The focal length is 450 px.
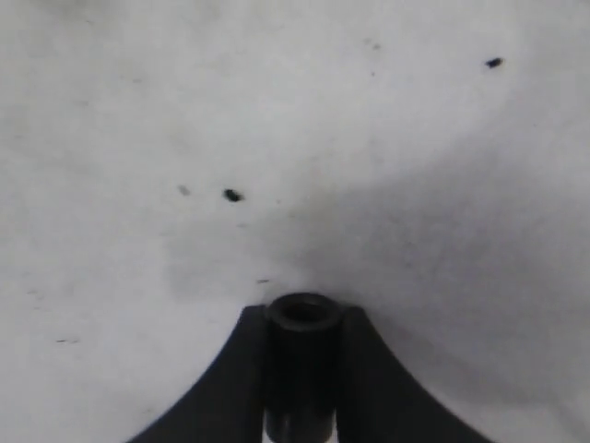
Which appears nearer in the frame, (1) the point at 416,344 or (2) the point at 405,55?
(2) the point at 405,55

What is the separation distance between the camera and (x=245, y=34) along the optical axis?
4.09 inches

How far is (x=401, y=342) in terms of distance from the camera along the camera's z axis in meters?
0.126

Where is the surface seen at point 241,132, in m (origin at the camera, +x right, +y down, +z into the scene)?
(-0.015, -0.017, 0.111)

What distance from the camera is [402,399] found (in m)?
0.070

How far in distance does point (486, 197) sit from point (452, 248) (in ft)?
0.052

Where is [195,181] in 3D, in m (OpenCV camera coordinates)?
(-0.028, -0.005, 0.116)

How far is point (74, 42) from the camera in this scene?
107 millimetres

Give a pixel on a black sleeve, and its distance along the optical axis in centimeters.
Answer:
[301, 370], 10.4 centimeters

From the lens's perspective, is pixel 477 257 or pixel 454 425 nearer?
pixel 454 425

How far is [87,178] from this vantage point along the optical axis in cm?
11.8

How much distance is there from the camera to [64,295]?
0.131m

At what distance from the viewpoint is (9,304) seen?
133mm

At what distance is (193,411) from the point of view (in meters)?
0.065

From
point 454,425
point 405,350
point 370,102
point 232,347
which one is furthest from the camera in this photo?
point 405,350

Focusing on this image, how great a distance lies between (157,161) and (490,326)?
0.100 m

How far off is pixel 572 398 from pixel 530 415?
0.013 metres

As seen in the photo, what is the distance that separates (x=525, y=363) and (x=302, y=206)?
0.251 ft
